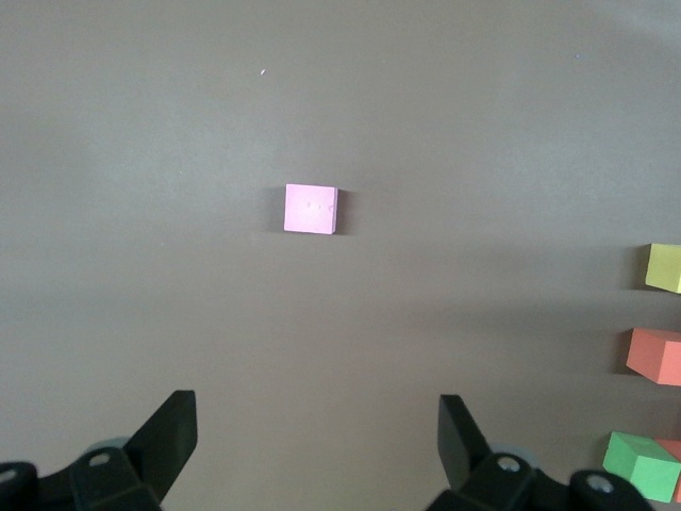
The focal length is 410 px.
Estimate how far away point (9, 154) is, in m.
0.589
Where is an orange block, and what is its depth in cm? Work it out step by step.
Location: (653, 357)
Edges: (653, 380), (657, 330)
Span in pixels = sqrt((657 - 653)**2 + (380 - 330)**2) = 50 px
True span ~ 6.9 cm
Depth = focal length * true span / span in pixels = 410 * 6.9 / 50 = 56.6 cm
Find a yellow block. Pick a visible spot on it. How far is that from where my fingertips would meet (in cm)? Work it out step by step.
Where the fingertips would meet: at (317, 415), depth ~ 16.4 cm
Yellow block: at (663, 276), depth ~ 55.2 cm
Ahead = object depth - fingertip depth = 55.2 - 16.4 = 38.8 cm
Right of the fingertips ~ 44.2 cm
Down from the fingertips ~ -4.0 cm
Distance = sqrt(ahead**2 + right**2 + down**2) = sqrt(38.8**2 + 44.2**2 + (-4.0)**2) = 58.9 cm
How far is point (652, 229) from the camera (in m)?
0.575
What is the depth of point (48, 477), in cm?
10.5
